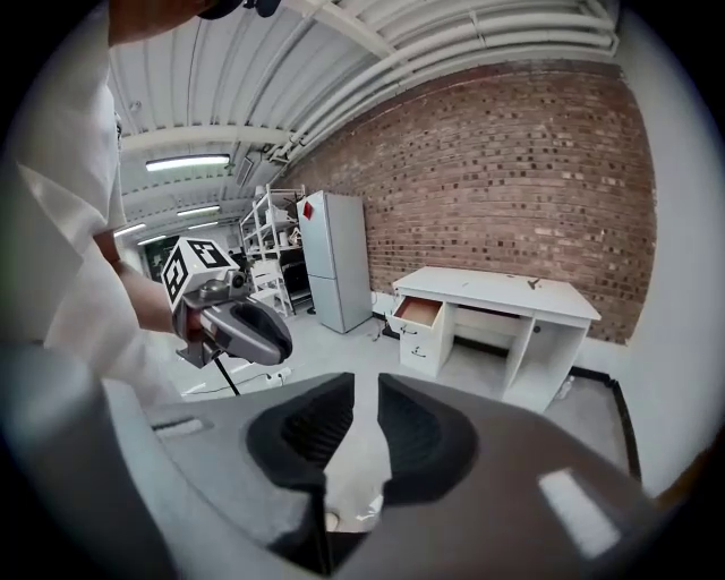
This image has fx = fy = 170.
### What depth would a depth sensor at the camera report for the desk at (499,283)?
~1.0 m

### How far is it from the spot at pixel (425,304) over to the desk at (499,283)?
~0.5 m

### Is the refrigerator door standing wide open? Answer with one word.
No

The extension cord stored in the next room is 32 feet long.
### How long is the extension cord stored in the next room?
32 feet

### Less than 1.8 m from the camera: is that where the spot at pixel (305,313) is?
no

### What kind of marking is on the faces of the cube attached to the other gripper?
Black and white square marker patterns

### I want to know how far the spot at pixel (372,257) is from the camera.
~2.1 m

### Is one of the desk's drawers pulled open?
Yes, the top drawer of the desk is open.

